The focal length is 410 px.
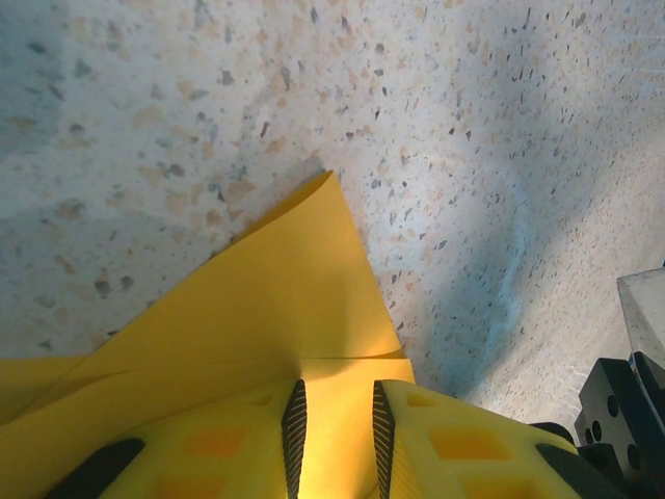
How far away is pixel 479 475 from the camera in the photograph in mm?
56

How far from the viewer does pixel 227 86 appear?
61 mm

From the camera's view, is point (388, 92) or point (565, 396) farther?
point (565, 396)

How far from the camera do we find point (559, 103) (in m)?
0.14

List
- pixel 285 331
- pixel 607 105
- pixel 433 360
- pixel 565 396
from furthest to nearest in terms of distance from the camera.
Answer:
pixel 565 396 → pixel 607 105 → pixel 433 360 → pixel 285 331

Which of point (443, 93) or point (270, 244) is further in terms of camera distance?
point (443, 93)

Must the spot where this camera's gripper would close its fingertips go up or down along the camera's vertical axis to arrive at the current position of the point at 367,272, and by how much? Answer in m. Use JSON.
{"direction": "up", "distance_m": 0.029}

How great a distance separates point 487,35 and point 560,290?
0.16 meters

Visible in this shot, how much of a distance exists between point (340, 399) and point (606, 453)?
8.3 cm

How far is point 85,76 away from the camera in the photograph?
0.05 metres

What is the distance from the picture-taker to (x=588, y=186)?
19.4cm

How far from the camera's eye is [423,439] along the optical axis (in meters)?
0.06

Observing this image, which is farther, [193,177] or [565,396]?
[565,396]

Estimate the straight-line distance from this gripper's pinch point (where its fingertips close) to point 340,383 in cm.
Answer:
0.9

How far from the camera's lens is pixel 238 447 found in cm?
6.2

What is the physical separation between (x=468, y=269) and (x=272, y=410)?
8.6 centimetres

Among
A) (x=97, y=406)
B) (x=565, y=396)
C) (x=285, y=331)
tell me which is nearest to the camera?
(x=97, y=406)

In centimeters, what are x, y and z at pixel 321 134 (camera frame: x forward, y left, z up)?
(7.6, 0.2, 2.1)

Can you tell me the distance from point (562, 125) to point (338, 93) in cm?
11.5

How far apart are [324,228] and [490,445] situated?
0.05 meters

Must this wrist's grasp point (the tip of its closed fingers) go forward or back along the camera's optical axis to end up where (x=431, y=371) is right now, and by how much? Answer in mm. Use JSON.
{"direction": "forward", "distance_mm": 46}

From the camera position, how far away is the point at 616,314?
1.174 feet

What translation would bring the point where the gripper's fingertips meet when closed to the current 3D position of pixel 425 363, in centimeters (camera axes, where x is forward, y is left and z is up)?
(4.1, -3.0, -0.4)

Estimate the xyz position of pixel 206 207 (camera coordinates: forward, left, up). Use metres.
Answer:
(0.065, 0.020, 0.007)

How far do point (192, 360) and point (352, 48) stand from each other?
6.3cm

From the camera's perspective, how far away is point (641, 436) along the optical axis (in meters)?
0.11

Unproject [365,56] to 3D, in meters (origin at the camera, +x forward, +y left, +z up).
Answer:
(0.077, -0.006, 0.037)
